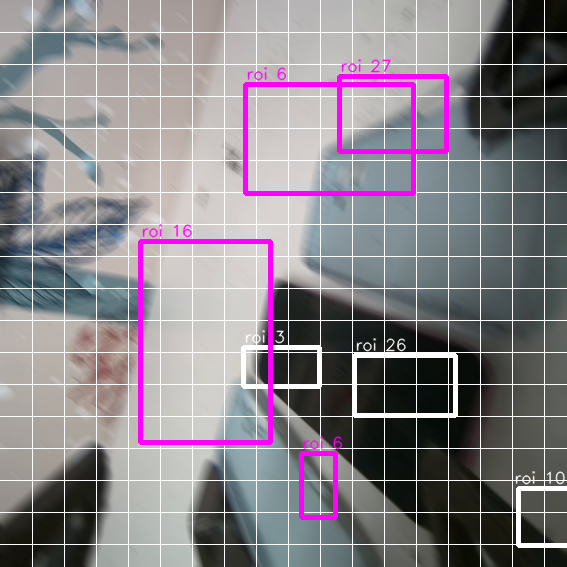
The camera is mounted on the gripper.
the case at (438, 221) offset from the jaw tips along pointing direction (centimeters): 5
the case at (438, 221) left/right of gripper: right
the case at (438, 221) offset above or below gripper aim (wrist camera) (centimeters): up by 5
